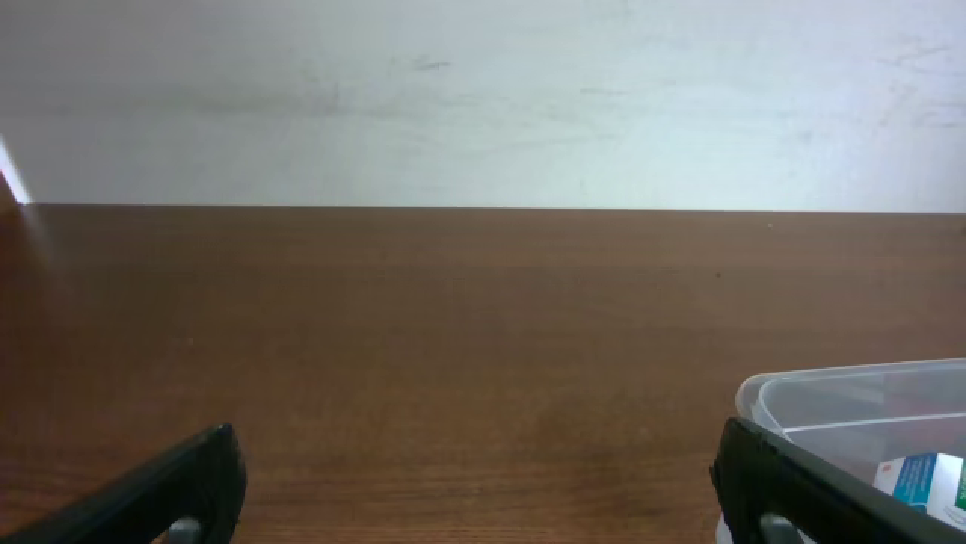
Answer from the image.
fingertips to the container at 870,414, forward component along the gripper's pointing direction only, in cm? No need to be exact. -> 11 cm
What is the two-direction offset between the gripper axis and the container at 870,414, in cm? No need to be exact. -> 19 cm right / 9 cm down
